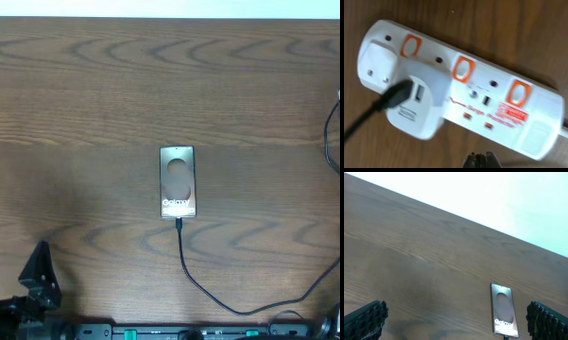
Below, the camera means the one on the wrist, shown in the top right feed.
which is deeper the white plug near [408, 101] or the spot at pixel [477, 149]
1. the white plug near [408, 101] 2. the spot at pixel [477, 149]
2
Which one's nearer, the spot at pixel [550, 124] or the spot at pixel [370, 18]?
1. the spot at pixel [370, 18] 2. the spot at pixel [550, 124]
2
Kindly provide the distance between the spot at pixel [477, 149] and the white plug near [408, 101].
1. 31 millimetres 2. 70 millimetres 3. 105 millimetres 4. 47 millimetres
3
the depth at the spot at pixel [532, 72]?
1. 196 millimetres 2. 112 millimetres 3. 595 millimetres 4. 341 millimetres
1
How far into the scene is the spot at pixel [403, 19], counting from the camera?
1. 225 millimetres 2. 143 millimetres
1
how far is it the spot at pixel [439, 64] to the spot at pixel [403, 19]
1. 148 millimetres 2. 31 millimetres 3. 68 millimetres 4. 14 millimetres
3
